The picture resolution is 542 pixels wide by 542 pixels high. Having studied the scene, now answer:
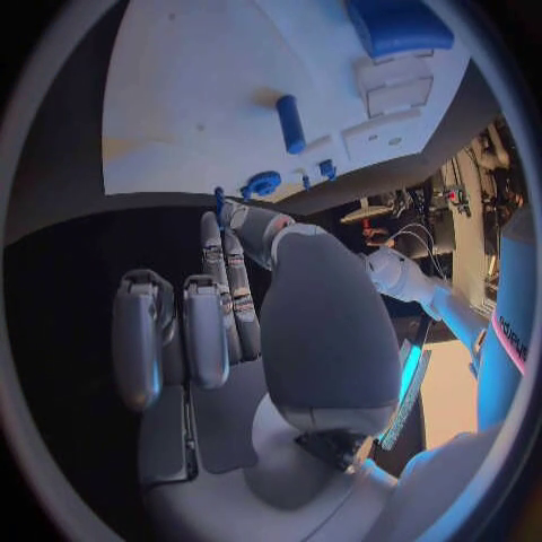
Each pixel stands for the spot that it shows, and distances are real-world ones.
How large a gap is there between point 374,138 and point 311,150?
3.79 inches

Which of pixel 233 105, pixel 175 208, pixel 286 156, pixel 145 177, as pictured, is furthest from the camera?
pixel 175 208

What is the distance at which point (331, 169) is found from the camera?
0.212 meters

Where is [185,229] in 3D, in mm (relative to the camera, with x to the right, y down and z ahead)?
(-175, -71, 295)

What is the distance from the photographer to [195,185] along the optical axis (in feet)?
0.682

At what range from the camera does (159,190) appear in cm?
17.7

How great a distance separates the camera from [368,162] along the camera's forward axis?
0.229m

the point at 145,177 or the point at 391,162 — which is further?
the point at 391,162

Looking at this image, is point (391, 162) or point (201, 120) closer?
point (201, 120)

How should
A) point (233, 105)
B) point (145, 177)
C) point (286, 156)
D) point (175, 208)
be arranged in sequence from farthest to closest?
point (175, 208) → point (286, 156) → point (145, 177) → point (233, 105)

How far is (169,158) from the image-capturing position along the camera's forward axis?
0.127m

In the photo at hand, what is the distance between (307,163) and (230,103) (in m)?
0.167

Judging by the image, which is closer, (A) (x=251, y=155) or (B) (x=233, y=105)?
(B) (x=233, y=105)

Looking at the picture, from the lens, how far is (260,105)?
0.098m

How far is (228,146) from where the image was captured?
5.70 inches

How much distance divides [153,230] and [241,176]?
7.53 inches

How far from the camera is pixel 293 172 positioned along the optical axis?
24.8 centimetres

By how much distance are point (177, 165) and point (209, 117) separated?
0.240 feet

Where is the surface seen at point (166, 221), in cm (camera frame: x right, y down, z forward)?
(-20.3, -7.9, 26.1)

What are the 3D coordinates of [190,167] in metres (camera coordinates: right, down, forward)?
(-0.097, -0.104, 0.160)

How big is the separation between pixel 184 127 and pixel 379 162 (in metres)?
0.338

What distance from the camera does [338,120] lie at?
0.128 metres
